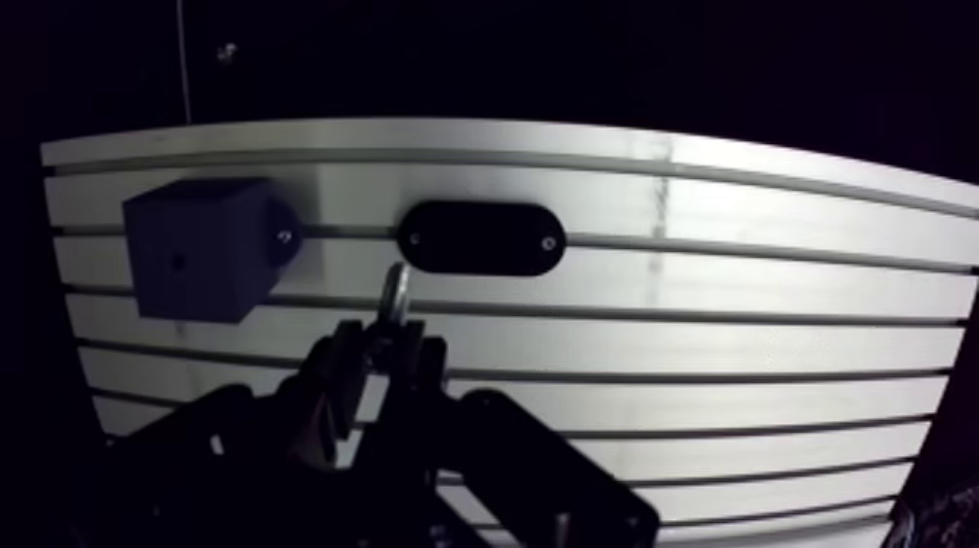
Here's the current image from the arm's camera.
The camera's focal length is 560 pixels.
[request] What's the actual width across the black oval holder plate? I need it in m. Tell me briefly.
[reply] That'd be about 0.044 m.
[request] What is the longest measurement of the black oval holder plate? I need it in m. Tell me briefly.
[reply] It's about 0.105 m long.
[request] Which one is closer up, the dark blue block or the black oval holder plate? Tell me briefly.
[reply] The dark blue block is closest.
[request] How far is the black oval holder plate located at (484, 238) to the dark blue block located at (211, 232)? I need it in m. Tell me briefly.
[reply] They're about 0.163 m apart.
